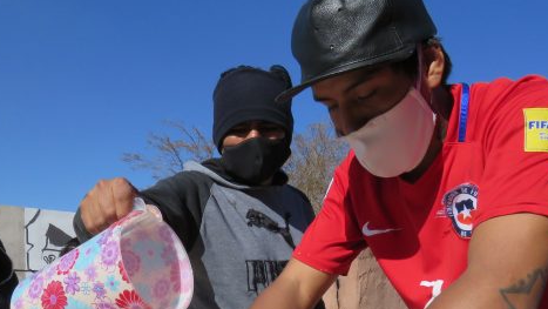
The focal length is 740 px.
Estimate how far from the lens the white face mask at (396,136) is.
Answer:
107.4 centimeters
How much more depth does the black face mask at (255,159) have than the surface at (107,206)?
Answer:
42.8 centimeters
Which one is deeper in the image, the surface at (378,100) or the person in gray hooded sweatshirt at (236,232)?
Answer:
The person in gray hooded sweatshirt at (236,232)
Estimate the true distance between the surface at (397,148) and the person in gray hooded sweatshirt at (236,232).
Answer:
52.9 centimeters
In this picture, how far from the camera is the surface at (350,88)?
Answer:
102.7 centimeters
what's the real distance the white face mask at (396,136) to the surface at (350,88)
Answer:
10.4 centimeters
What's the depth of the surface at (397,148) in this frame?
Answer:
108.8 centimeters
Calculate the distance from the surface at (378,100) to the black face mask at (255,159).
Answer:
57.5 centimeters
